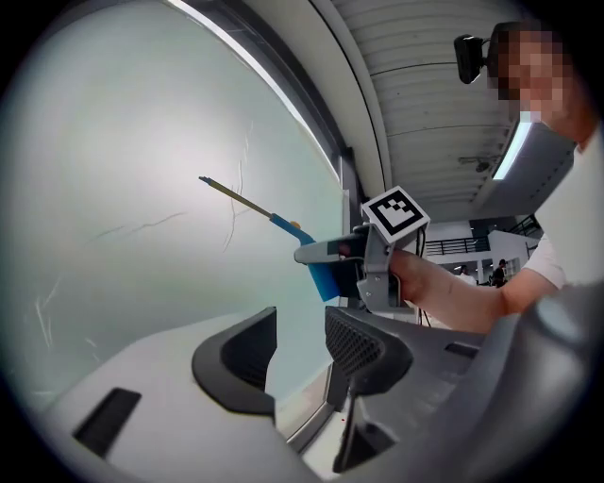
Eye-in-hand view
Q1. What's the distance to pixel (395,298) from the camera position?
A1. Pixel (395,298) sits about 15.4 cm away.

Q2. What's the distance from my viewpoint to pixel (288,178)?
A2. Roughly 51.2 cm.

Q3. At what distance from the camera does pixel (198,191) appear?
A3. Maybe 24.9 cm.

